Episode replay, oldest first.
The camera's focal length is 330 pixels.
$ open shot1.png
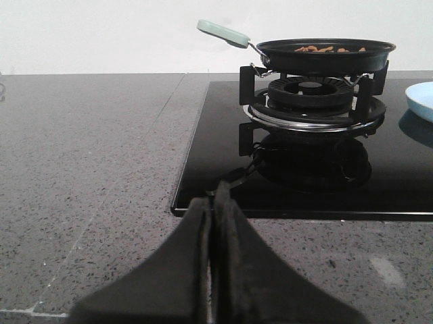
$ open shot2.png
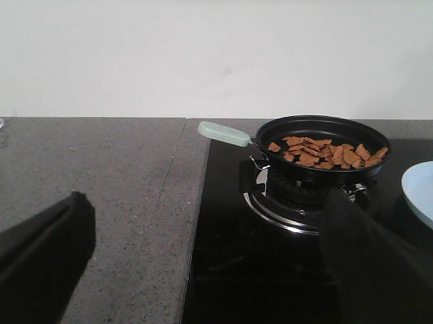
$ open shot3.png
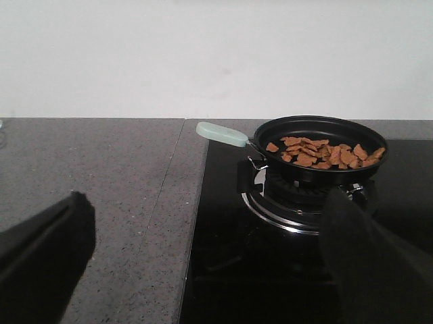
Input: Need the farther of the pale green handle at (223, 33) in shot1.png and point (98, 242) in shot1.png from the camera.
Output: The pale green handle at (223, 33) in shot1.png
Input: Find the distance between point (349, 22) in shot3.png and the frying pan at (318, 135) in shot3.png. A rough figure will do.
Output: Roughly 26 centimetres
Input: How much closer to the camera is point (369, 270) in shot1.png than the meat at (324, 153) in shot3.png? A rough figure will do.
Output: 23 centimetres
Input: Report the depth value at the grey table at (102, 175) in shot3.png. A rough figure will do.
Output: Roughly 53 centimetres
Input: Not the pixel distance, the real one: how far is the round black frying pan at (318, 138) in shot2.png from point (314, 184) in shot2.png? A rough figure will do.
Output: Roughly 10 centimetres
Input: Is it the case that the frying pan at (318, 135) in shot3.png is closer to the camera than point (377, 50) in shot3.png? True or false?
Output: True
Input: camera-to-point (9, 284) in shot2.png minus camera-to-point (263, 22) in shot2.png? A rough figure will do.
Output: Roughly -55 centimetres
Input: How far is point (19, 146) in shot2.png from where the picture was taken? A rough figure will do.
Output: Roughly 62 centimetres
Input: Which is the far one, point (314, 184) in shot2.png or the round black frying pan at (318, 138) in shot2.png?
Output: The round black frying pan at (318, 138) in shot2.png
